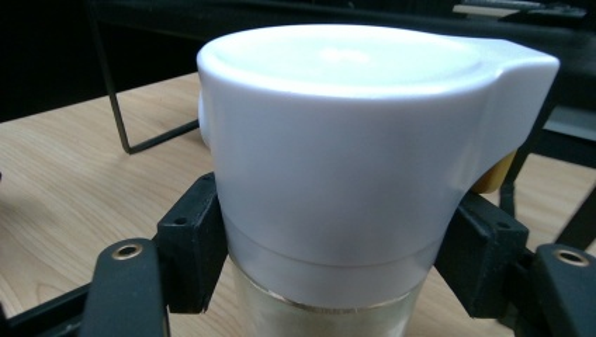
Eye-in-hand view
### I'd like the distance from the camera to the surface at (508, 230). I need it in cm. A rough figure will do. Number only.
6

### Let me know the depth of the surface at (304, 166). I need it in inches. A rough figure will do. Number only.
2

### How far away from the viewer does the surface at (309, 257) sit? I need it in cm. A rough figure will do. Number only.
6

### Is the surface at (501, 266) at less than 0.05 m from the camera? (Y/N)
N

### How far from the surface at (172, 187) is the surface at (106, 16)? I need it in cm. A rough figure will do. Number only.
13

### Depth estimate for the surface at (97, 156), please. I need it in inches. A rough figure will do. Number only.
11

